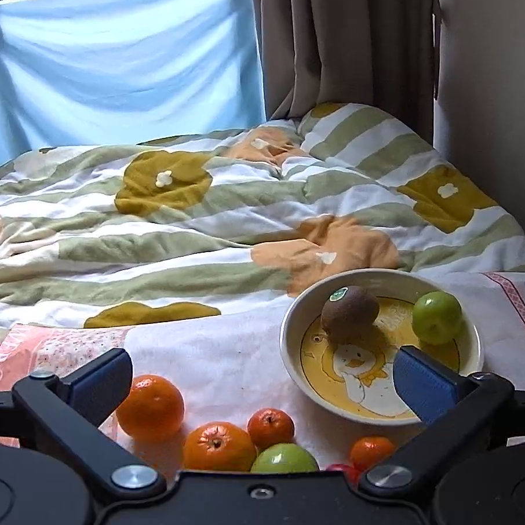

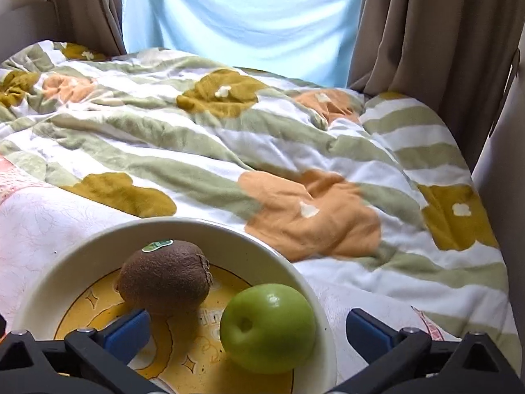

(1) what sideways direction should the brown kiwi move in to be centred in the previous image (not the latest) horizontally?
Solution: left
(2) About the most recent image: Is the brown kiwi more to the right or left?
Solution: left
